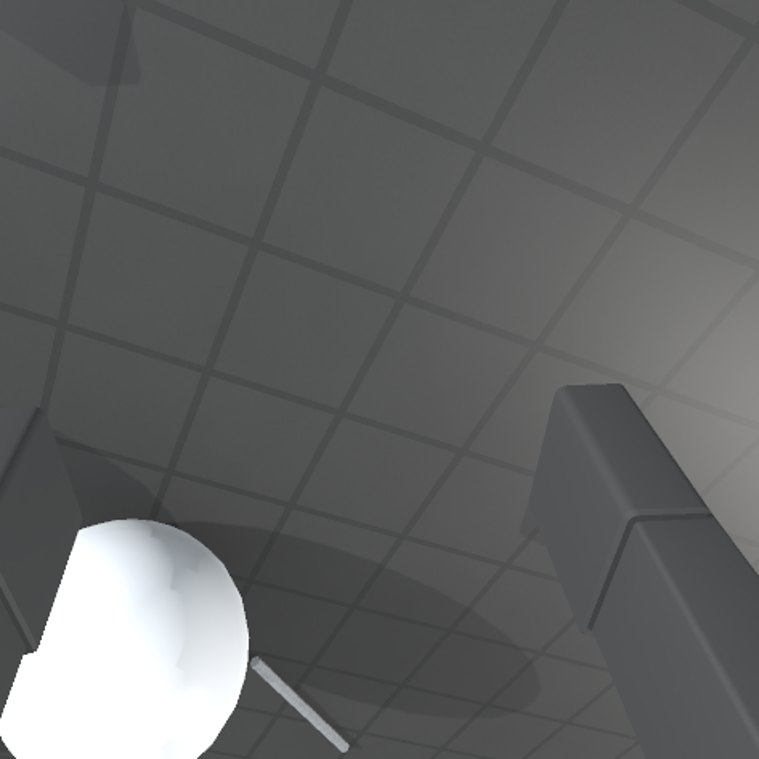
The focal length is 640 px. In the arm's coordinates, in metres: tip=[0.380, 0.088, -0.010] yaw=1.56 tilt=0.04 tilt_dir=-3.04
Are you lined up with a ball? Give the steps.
Ball: at (132, 652)
Where the gripper would land: (299, 288)
Gap right in the image ~ -0.040 m
Gap up in the image ~ -0.062 m
Image right, in the arm's axes = (cos(yaw), sin(yaw)) = (cos(1.56), sin(1.56)) = (0.011, 1.000)
Image up, in the arm's axes = (-sin(yaw), cos(yaw)) = (-1.000, 0.011)
Move = gap right * image right + gap up * image up = -0.040 * (0.011, 1.000) + (-0.062) * (-1.000, 0.011) = (0.062, -0.041) m
New position = tip + move = (0.380, 0.088) + (0.062, -0.041) = (0.442, 0.047) m
Length of the move = sqrt(0.062**2 + (-0.041)**2) = 0.074 m
Lined up (within 0.02 m)? 0.074 >= 0.02, so no
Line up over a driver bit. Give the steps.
Driver bit: at (299, 703)
Where the gripper would land: (299, 288)
Gap right in the image ~ -0.007 m
Gap up in the image ~ -0.172 m
Image right, in the arm's axes = (cos(yaw), sin(yaw)) = (cos(1.56), sin(1.56)) = (0.011, 1.000)
Image up, in the arm's axes = (-sin(yaw), cos(yaw)) = (-1.000, 0.011)
Move = gap right * image right + gap up * image up = -0.007 * (0.011, 1.000) + (-0.172) * (-1.000, 0.011) = (0.172, -0.009) m
New position = tip + move = (0.380, 0.088) + (0.172, -0.009) = (0.552, 0.079) m
Length of the move = sqrt(0.172**2 + (-0.009)**2) = 0.172 m
Already lined up (within 0.02 m)? 0.172 >= 0.02, so no
